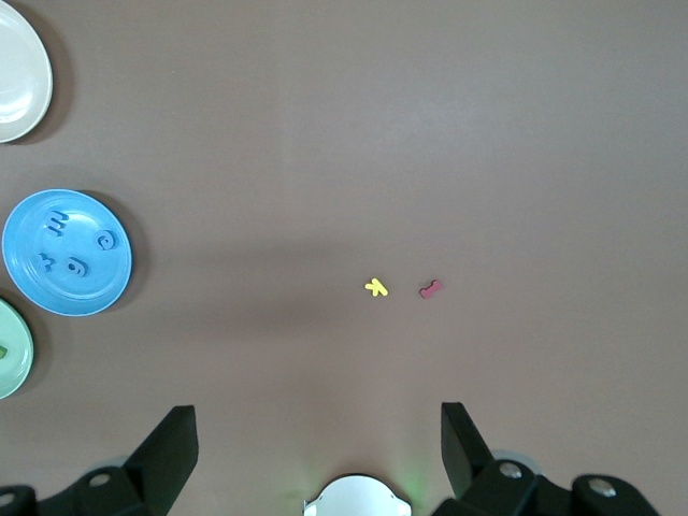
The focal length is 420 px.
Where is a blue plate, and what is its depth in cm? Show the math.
Location: (66, 244)
Opposite edges: (67, 190), (67, 315)
Span in pixels = 315 - 190 = 125 px
Real span: about 19.7 cm
Depth = focal length * real span / span in pixels = 420 * 19.7 / 125 = 66.2 cm
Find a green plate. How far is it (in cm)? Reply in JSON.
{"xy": [15, 335], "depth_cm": 66.9}
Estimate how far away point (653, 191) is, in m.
0.618
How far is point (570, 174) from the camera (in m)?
0.616
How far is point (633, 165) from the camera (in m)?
0.611
